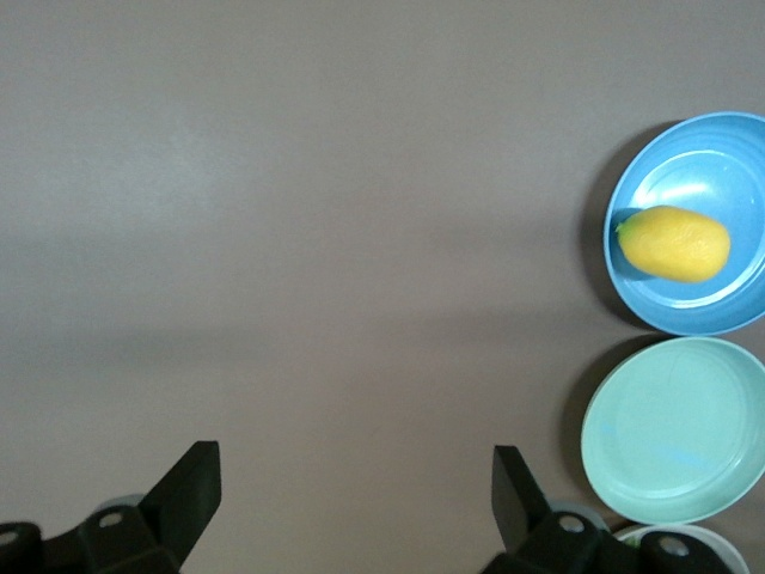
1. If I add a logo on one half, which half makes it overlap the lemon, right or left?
Right
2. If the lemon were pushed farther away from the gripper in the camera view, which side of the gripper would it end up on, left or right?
Right
